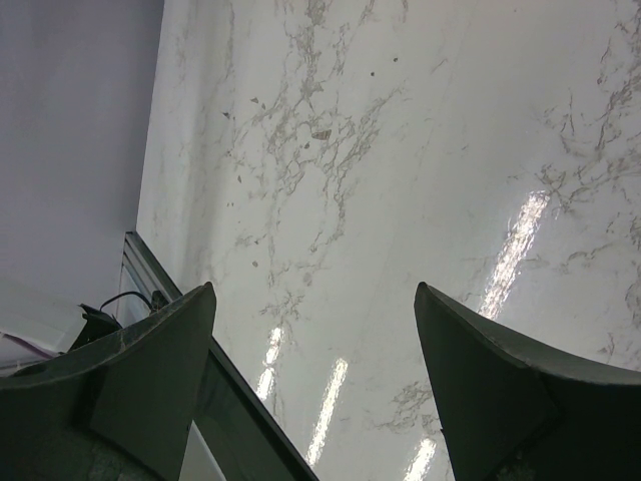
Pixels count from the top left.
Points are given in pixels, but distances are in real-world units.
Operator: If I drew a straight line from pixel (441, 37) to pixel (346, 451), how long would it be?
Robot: 33.7 centimetres
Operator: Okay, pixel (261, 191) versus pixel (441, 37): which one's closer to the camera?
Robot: Pixel (441, 37)
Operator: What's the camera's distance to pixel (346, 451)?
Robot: 34.1 centimetres
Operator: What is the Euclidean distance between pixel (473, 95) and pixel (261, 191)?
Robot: 24.7 centimetres
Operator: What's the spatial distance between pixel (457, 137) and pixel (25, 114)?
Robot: 69.7 centimetres
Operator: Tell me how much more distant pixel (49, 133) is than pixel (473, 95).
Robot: 41.4 centimetres
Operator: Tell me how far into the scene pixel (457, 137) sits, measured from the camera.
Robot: 25.7 centimetres
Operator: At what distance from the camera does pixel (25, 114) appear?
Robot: 63.3 centimetres
